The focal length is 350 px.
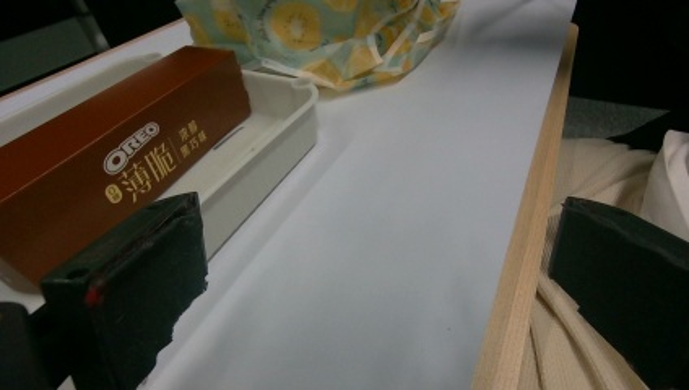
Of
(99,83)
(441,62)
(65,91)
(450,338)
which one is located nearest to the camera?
(450,338)

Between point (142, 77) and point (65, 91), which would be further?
point (65, 91)

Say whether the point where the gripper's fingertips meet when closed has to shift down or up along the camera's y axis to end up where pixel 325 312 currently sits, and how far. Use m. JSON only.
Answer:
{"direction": "down", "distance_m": 0.049}

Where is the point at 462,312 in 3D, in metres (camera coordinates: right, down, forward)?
(0.055, 0.055, 0.164)

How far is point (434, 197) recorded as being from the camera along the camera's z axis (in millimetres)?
219

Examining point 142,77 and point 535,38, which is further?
point 535,38

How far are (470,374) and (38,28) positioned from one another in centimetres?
203.9

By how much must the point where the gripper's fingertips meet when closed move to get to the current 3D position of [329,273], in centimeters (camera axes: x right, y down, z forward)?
(-1.8, 3.4, 7.1)

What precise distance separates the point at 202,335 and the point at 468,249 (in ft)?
0.46

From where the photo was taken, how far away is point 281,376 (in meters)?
0.15

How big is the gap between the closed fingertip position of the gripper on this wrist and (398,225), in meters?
0.10

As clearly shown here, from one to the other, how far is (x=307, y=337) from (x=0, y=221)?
5.89 inches

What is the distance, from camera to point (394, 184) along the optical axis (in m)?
0.23

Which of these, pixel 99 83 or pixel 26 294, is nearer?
pixel 26 294

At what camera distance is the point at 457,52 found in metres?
0.37

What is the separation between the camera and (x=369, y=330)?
16.1 cm

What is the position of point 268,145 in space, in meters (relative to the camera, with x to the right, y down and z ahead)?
(-0.046, -0.030, 0.212)

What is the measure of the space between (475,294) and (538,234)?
2.20 inches

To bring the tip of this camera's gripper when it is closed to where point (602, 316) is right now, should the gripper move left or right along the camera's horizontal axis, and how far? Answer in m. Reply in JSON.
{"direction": "right", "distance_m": 0.046}

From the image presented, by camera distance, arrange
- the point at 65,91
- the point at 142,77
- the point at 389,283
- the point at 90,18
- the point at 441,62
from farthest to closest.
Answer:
the point at 90,18 → the point at 441,62 → the point at 65,91 → the point at 142,77 → the point at 389,283

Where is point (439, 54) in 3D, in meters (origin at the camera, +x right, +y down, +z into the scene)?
(0.099, -0.148, 0.368)

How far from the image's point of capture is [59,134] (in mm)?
195

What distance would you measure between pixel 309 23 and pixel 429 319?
0.860 ft

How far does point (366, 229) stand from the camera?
8.06 inches

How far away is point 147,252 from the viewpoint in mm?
67

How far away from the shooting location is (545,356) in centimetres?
15.4
